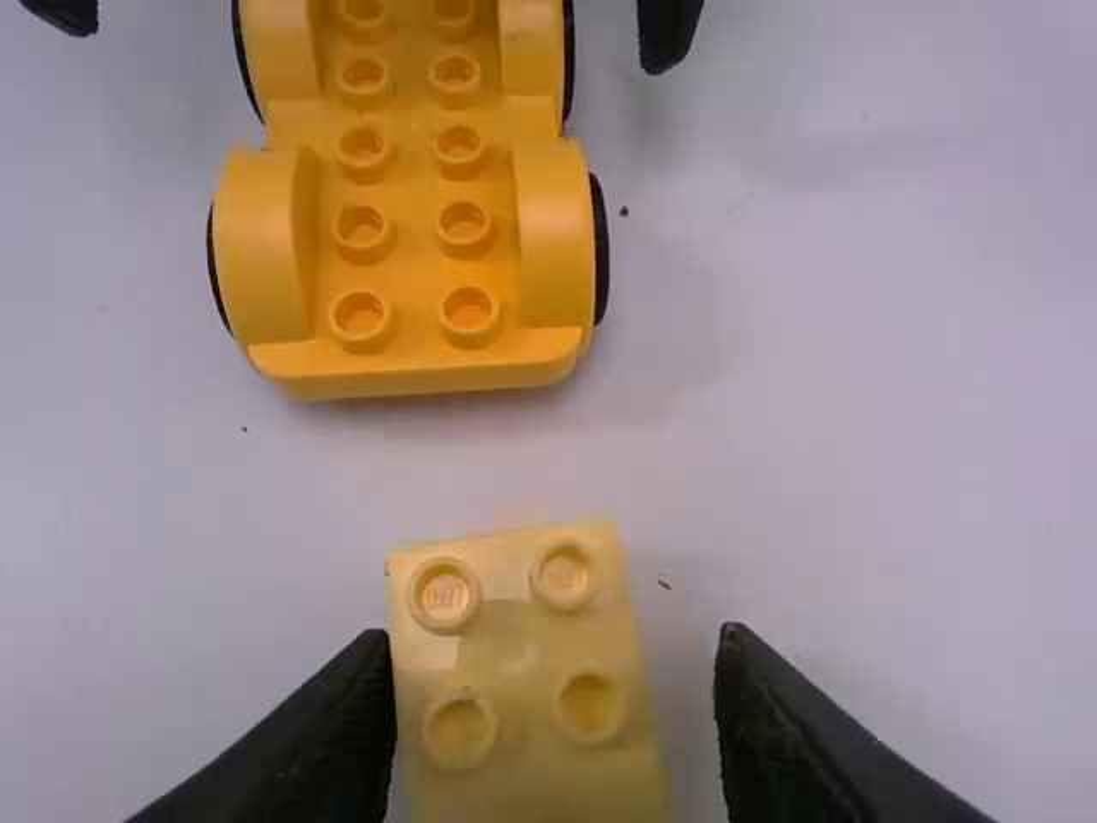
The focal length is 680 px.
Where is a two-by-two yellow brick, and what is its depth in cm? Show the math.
Pixel: (523, 774)
Edges: (397, 695), (642, 670)
Size in pixels = √((642 - 397)² + (695 - 670)²) = 246 px
Actual size ≈ 3.2 cm
Depth = focal length · actual size / size in pixels = 680 · 3.2 / 246 = 8.8 cm
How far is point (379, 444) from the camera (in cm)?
11.9
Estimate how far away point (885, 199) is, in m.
0.145
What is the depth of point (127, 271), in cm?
12.8
